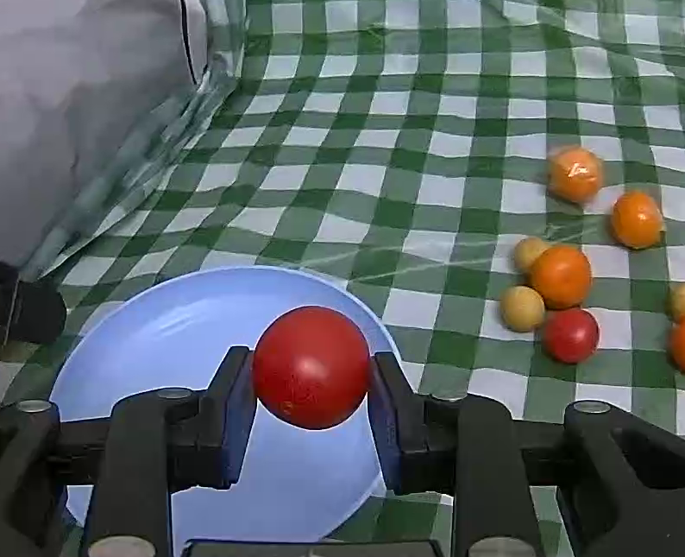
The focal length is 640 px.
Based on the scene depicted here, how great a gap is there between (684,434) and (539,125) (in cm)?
29.1

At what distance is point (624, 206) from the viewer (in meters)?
0.400

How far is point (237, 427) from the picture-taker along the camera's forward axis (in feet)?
0.354

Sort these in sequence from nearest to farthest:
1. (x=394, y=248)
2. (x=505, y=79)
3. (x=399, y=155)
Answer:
(x=394, y=248)
(x=399, y=155)
(x=505, y=79)

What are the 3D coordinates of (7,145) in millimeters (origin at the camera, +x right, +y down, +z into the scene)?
(-230, -88, 394)

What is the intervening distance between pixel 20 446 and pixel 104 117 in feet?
1.490

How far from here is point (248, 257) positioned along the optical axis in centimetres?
41.7

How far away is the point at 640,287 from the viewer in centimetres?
38.0

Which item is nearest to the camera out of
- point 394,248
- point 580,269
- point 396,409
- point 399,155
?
point 396,409

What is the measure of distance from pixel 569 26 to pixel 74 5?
17.34 inches

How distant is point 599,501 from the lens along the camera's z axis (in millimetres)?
73

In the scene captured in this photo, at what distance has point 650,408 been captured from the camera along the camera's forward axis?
32.0cm

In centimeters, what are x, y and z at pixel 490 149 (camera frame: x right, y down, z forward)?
(11.7, -10.0, 49.3)

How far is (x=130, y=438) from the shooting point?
0.275 ft

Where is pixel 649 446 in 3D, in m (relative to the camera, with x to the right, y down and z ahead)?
(0.043, 0.024, 0.081)

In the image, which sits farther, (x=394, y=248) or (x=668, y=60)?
(x=668, y=60)

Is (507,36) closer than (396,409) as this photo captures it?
No

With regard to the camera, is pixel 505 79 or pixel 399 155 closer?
pixel 399 155

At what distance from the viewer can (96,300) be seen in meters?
0.405

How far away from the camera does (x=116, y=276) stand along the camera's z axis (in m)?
0.427

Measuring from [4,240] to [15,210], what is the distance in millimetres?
23

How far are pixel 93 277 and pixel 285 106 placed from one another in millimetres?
243

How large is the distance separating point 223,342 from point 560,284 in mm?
204
